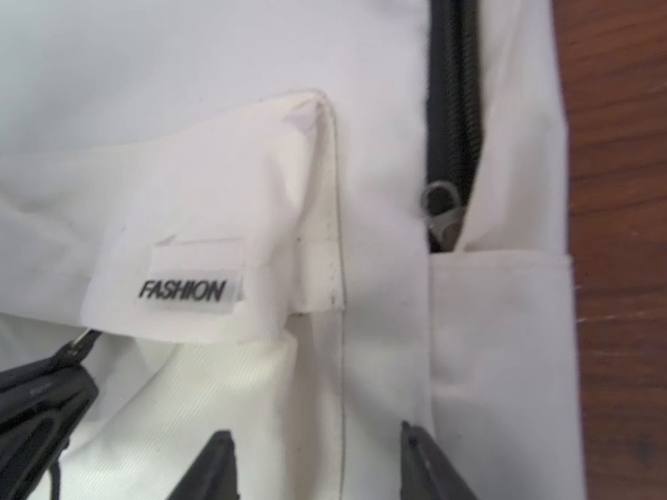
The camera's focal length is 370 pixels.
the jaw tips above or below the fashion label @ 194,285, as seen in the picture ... below
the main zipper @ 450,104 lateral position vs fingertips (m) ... right: 0.046
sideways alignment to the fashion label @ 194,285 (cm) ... left: 3.4
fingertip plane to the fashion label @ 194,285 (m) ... 0.044
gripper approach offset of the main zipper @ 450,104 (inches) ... 2.0
